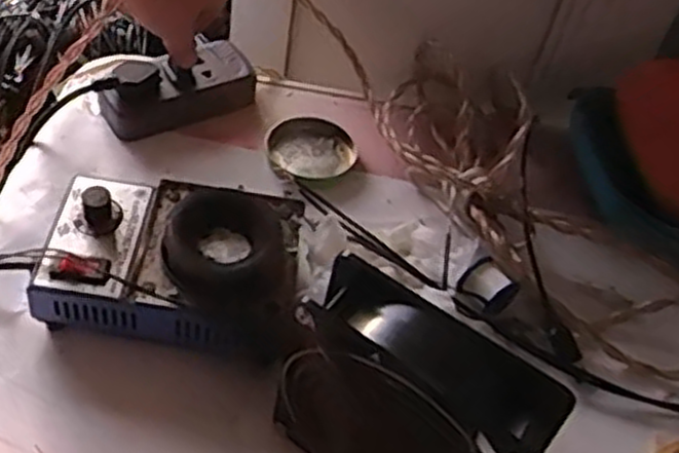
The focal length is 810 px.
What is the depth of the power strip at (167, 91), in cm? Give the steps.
Endpoints: (99, 111), (253, 68)
Real span ≈ 12.4 cm
Span in pixels = sqrt((253 - 99)^2 + (111 - 68)^2) = 160 px
Distance = focal length * real span / span in pixels = 810 * 12.4 / 160 = 62.8 cm
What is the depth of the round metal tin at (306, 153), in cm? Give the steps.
Endpoints: (265, 150), (357, 150)
Real span ≈ 6.8 cm
Span in pixels = 357 - 265 = 92 px
Distance = focal length * real span / span in pixels = 810 * 6.8 / 92 = 59.9 cm
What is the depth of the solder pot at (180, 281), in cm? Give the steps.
Endpoints: (28, 286), (299, 334)
Real span ≈ 16.7 cm
Span in pixels = sqrt((299 - 28)^2 + (334 - 286)^2) = 275 px
Distance = focal length * real span / span in pixels = 810 * 16.7 / 275 = 49.2 cm
